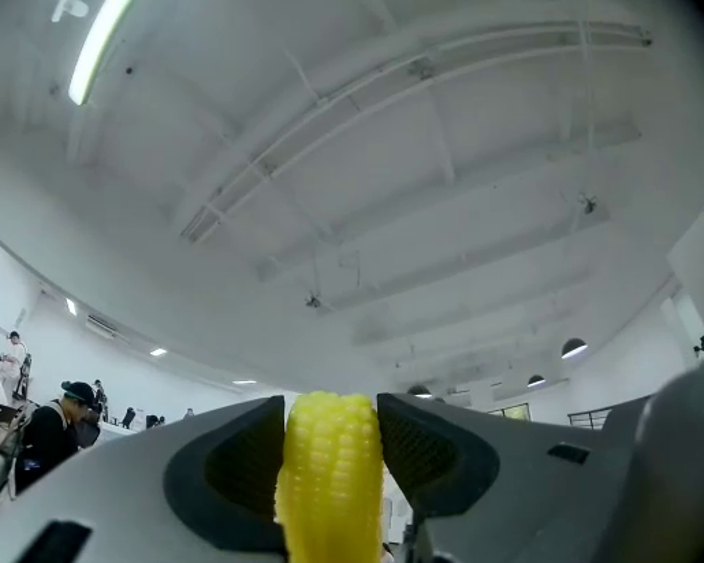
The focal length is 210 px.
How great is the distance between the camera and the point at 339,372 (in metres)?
4.36

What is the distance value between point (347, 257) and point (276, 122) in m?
1.90

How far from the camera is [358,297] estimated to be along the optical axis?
3.60 meters

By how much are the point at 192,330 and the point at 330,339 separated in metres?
2.91

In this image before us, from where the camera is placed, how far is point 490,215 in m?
2.40

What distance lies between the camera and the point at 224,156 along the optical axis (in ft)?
4.75

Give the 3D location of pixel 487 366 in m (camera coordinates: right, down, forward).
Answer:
(4.248, 2.547, 5.564)

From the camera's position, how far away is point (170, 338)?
63.52 inches

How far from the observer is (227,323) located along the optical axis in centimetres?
232.4

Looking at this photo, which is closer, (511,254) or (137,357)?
(511,254)

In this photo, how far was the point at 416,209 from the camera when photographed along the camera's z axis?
223.1 centimetres

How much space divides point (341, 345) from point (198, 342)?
3290 mm

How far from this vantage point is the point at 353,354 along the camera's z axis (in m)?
5.11

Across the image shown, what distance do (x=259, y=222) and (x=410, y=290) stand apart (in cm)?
249.2

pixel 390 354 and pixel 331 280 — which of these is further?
pixel 390 354

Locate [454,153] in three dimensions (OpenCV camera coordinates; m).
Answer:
(1.031, -1.265, 1.805)

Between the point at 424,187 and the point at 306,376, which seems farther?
the point at 306,376

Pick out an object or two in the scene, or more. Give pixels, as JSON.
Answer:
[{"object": "corn cob", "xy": [332, 498]}]
